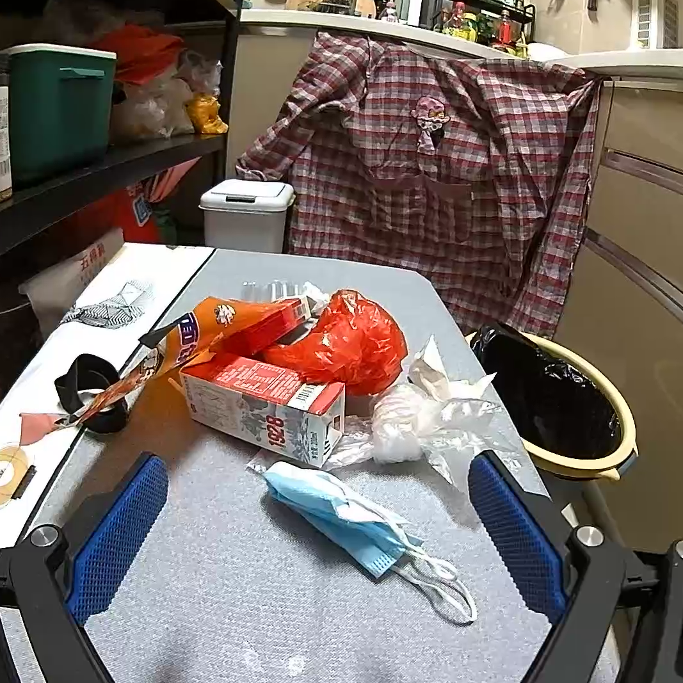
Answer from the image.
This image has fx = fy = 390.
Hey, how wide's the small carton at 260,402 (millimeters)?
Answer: 58mm
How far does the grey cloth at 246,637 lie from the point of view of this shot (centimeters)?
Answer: 16.7cm
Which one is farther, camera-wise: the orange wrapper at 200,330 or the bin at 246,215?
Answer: the bin
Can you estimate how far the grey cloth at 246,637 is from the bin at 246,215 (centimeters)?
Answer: 78.1cm
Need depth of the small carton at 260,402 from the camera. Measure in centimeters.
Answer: 25.2cm
